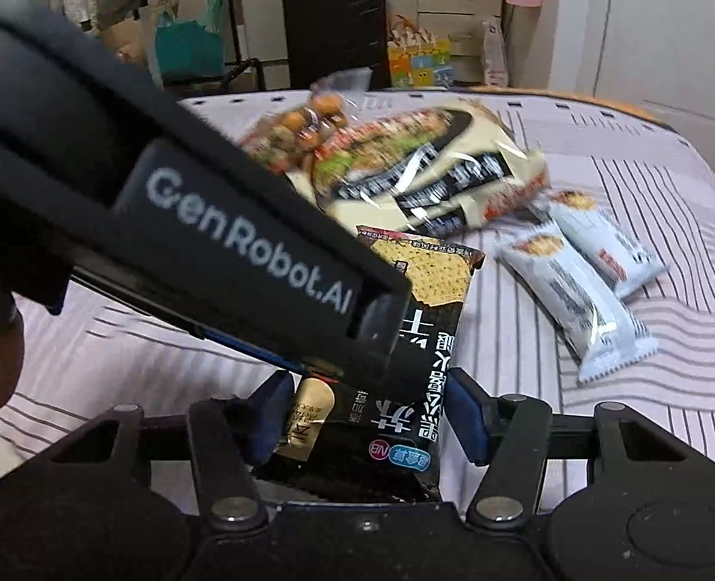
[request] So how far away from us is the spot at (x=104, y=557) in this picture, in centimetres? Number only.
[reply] 4.3
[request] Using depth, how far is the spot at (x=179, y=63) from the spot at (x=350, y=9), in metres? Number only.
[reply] 0.612
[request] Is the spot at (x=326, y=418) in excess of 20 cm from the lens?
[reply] no
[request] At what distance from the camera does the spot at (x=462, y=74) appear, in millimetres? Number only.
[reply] 1608
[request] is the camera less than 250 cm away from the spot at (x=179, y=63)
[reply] yes
